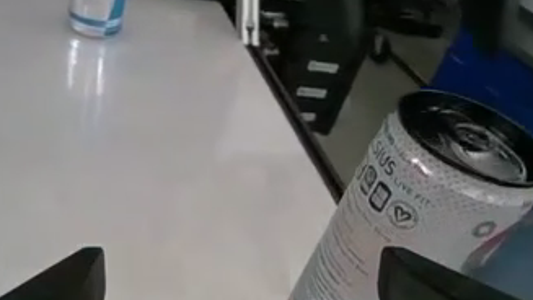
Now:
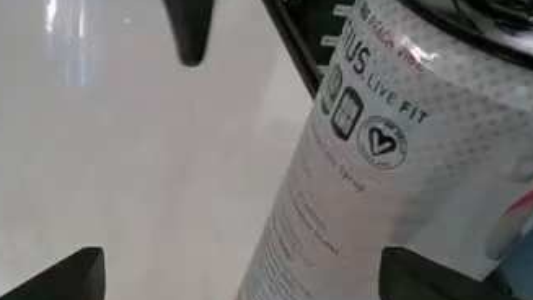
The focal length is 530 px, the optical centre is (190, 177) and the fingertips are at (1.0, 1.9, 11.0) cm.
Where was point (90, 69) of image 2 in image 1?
[117, 122]
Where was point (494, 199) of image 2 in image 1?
[466, 245]
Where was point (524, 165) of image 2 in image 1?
[481, 228]
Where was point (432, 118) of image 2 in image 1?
[433, 203]
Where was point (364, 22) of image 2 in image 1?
[391, 145]
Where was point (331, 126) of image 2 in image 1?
[369, 202]
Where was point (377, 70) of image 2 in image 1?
[400, 175]
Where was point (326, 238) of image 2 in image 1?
[364, 269]
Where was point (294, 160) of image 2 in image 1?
[335, 218]
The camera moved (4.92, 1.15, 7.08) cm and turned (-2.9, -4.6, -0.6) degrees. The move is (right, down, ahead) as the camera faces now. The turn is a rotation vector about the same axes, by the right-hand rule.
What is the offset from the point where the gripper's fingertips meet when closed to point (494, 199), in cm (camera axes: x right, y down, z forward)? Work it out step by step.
Match in image 1: (466, 245)
Lens distortion: small
Without the rotation = (466, 245) rotated by (2.9, 4.6, 0.6) degrees = (520, 224)
Parallax in x = 520 - 494 = 26 px
Pixels from centre = 520 - 190 = 330 px
Depth = (focal length × move right - pixels from centre × move ahead) / parallax = (530 × 4.92 - 330 × 7.08) / 26 = (2607.6 - 2336.4) / 26 = 271.2 / 26 = 10.4 cm
Right of the camera = (x - centre x) × depth / focal length = (494 - 190) × 10.4 / 530 = 6.0 cm
Down from the camera = (y - centre y) × depth / focal length = (199 - 177) × 10.4 / 530 = 0.4 cm
Offset = (right, down, depth) - fingertips = (6.0, 0.4, 10.4) - (1.0, 1.9, 11.0) = (5.0, -1.5, -0.6) cm
If I closed now, would that point be between the fingertips? no
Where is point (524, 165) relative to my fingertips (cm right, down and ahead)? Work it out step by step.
Match in image 1: (481, 228)
Lens distortion: small
Without the rotation = (481, 228) rotated by (2.9, 4.6, 0.6) degrees = (537, 206)
Parallax in y = 206 - 165 = 41 px
Pixels from centre = 206 - 177 = 29 px
Depth = (focal length × move down - pixels from centre × move ahead) / parallax = (530 × 1.15 - 29 × 7.08) / 41 = (609.5 - 205.32) / 41 = 404.18 / 41 = 9.9 cm
Right of the camera = (x - centre x) × depth / focal length = (524 - 190) × 9.9 / 530 = 6.2 cm
Down from the camera = (y - centre y) × depth / focal length = (165 - 177) × 9.9 / 530 = -0.2 cm
Offset = (right, down, depth) - fingertips = (6.2, -0.2, 9.9) - (1.0, 1.9, 11.0) = (5.2, -2.1, -1.1) cm
If I closed now, would that point be between the fingertips? no
